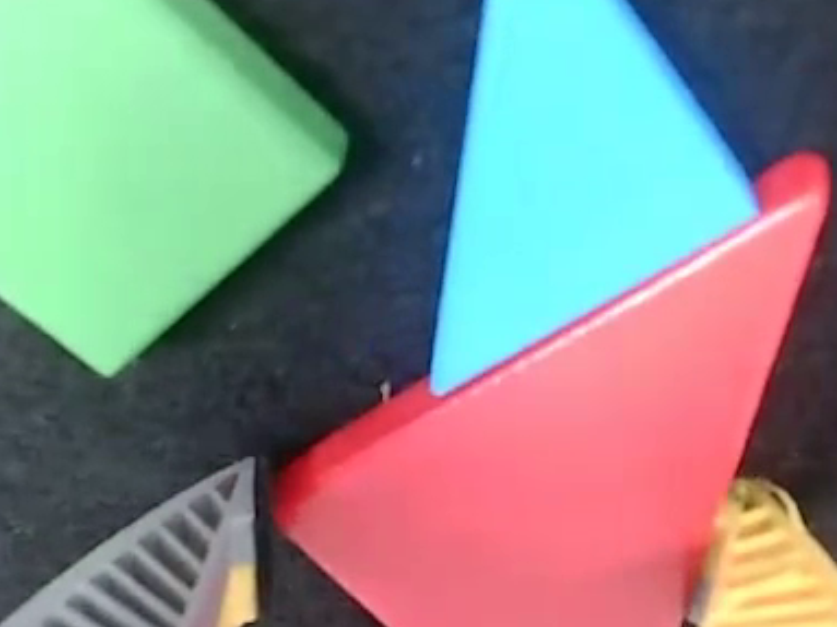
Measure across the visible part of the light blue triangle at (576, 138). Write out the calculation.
Real span ≈ 2.2 cm
Endpoints: (466, 123), (739, 162)
Span in the image = √((739 - 466)² + (162 - 123)²) = 276 px
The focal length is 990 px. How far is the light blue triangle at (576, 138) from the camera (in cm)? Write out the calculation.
Depth = focal length × real span / span in the image = 990 × 2.2 / 276 = 7.9 cm
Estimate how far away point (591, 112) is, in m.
0.079
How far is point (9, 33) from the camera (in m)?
0.081
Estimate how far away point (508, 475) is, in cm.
10.2
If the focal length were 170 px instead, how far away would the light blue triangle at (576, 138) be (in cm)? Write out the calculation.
Depth = focal length × real span / span in the image = 170 × 2.2 / 276 = 1.4 cm
